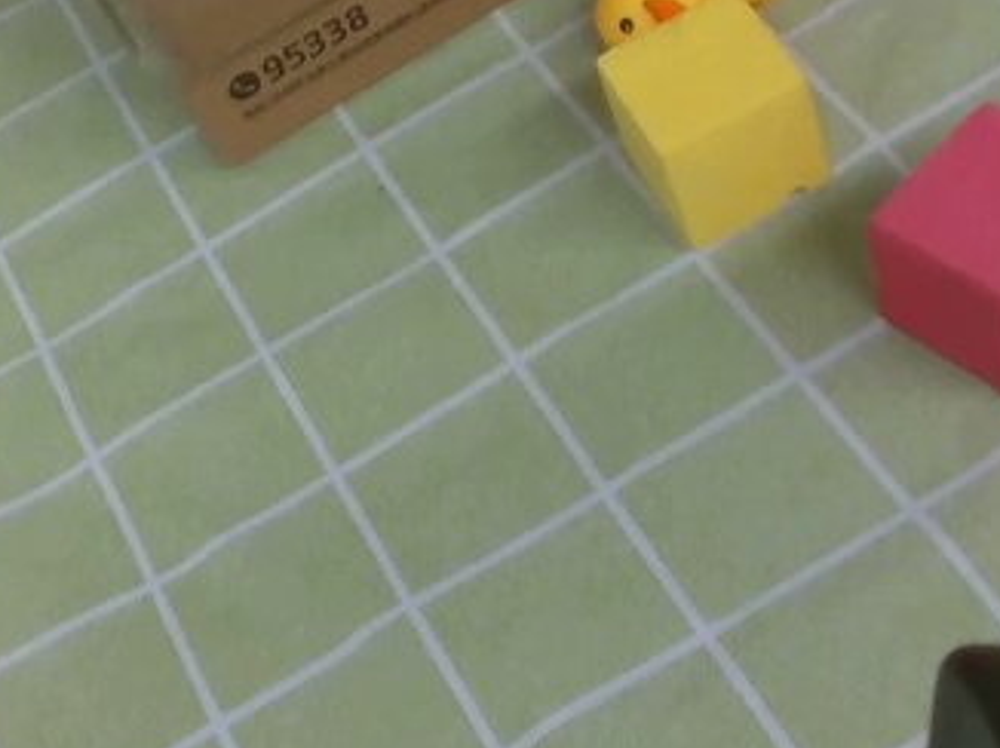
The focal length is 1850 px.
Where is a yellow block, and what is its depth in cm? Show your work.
Pixel: (710, 96)
Opposite edges: (669, 22), (767, 213)
Span in the image = sqrt((767 - 669)^2 + (213 - 22)^2) = 215 px
True span ≈ 5.1 cm
Distance from the camera = focal length * true span / span in the image = 1850 * 5.1 / 215 = 43.9 cm
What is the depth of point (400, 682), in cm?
40.2
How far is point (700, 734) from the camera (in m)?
0.38
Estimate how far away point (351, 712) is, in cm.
40.1
